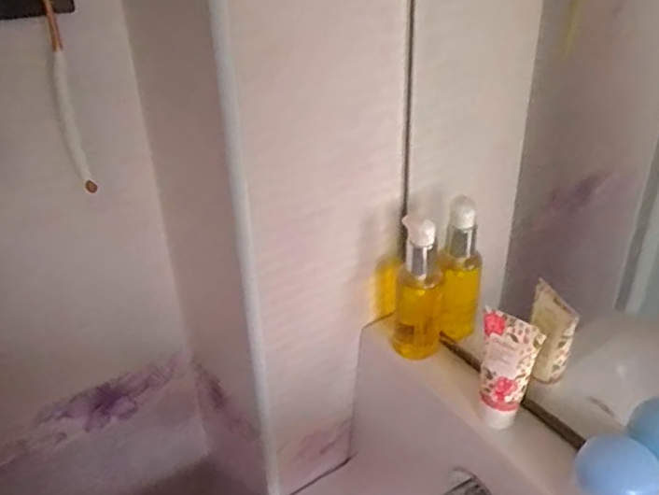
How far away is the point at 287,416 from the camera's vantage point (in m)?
0.661

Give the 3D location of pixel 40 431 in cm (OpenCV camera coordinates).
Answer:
(-32.4, 20.6, 71.7)

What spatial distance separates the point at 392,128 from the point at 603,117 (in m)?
0.644

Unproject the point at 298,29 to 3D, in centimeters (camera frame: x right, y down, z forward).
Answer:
(-2.3, -16.2, 47.6)

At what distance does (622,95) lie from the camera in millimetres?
1047

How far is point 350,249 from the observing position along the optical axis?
0.606 m

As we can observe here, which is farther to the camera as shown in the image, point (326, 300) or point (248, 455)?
point (248, 455)

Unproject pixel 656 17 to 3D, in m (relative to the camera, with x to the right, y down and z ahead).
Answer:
(0.519, -0.365, 1.016)

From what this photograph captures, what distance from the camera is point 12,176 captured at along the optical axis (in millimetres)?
503

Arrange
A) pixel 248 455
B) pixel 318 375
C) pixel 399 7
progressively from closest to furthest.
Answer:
pixel 399 7, pixel 318 375, pixel 248 455

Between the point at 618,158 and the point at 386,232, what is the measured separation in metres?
0.700

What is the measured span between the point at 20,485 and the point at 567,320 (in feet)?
2.081

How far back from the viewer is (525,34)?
0.623m

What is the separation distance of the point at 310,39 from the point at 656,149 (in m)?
0.925

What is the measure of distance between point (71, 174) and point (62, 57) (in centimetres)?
11.5

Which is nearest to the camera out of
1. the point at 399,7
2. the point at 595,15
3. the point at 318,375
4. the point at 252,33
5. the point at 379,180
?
the point at 252,33

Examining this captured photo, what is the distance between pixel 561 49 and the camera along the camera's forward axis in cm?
80.7

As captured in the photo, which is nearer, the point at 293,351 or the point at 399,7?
the point at 399,7

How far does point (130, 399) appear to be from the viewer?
0.762m

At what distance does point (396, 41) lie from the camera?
20.62 inches

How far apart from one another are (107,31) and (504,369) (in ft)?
1.392

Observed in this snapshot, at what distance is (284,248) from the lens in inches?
21.80

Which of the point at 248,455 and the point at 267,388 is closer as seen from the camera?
the point at 267,388
